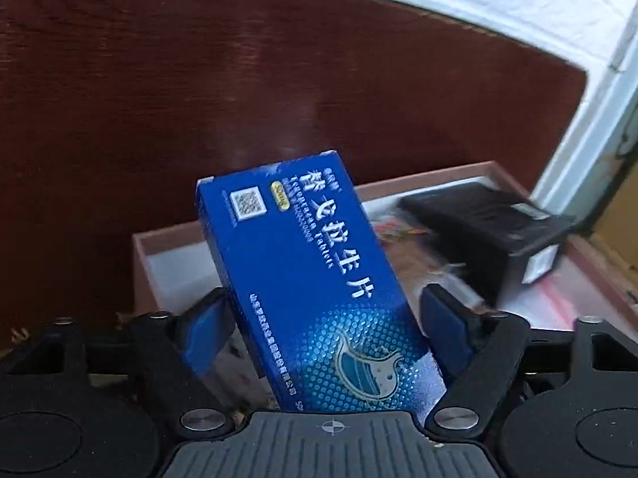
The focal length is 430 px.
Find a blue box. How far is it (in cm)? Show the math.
Location: (326, 321)
Endpoints: (242, 332), (389, 265)
Apparent size = sqrt((389 - 242)^2 + (332 - 265)^2) = 162 px
True size: about 5.2 cm
Depth = focal length * true size / apparent size = 430 * 5.2 / 162 = 13.8 cm
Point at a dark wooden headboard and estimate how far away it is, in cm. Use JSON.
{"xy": [34, 117], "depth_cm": 14.4}
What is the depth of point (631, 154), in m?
0.996
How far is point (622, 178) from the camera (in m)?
1.010
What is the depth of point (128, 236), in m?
0.208
